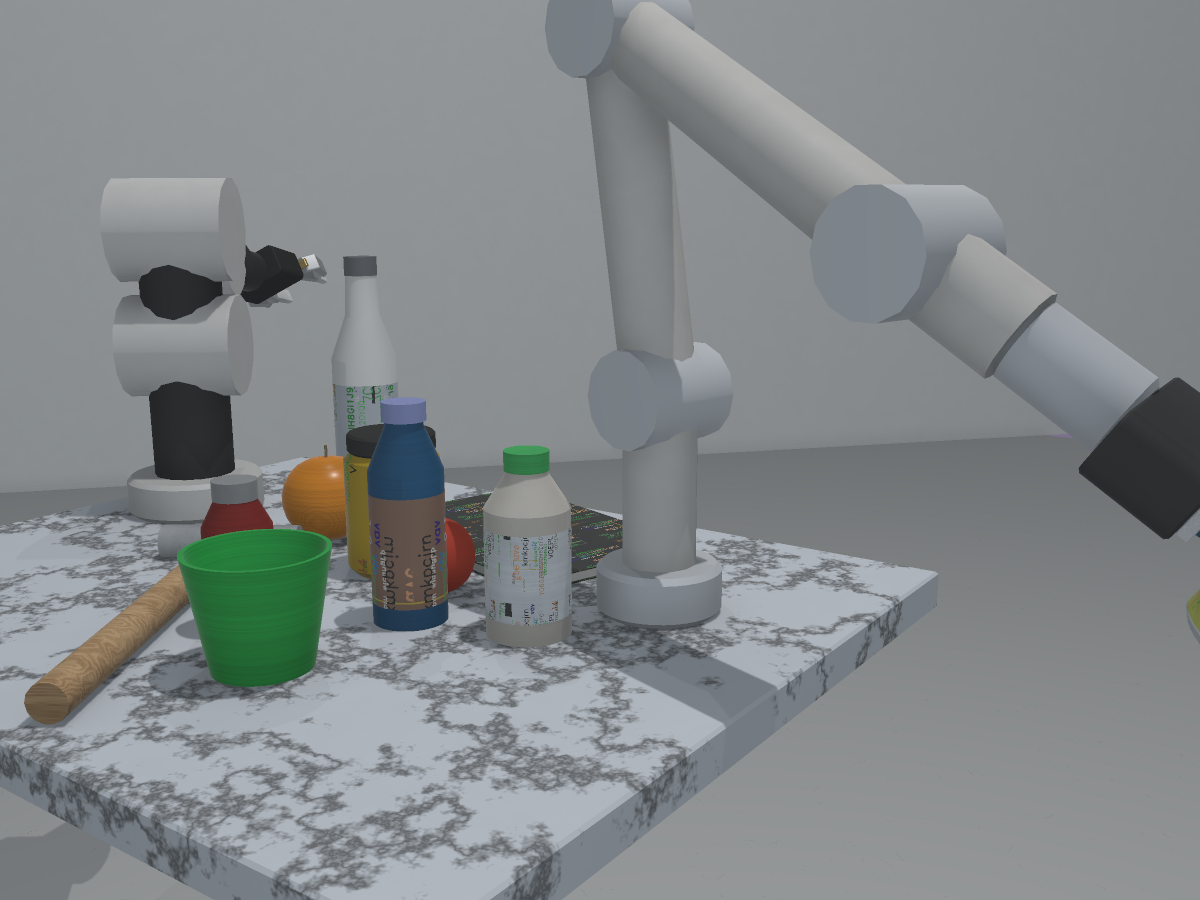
Seen from the camera, point (979, 175) lies further off than the cup located at (258, 605) by about 405.8 cm.
Of point (914, 743) and the hammer located at (116, 636), the camera is farther from point (914, 743).
The photo places the bottle located at (527, 553) at a depth of 75.5 cm.
The real-world distance between the hammer located at (116, 636) and the bottle located at (527, 553) is approximately 25.5 cm.
Ranking point (759, 875) and point (1015, 25) by depth, the farther comes out as point (1015, 25).
Looking at point (194, 393) and point (510, 590), what sits nearer the lens is point (510, 590).
In this image, the depth of point (653, 144) is roughly 77.2 cm.
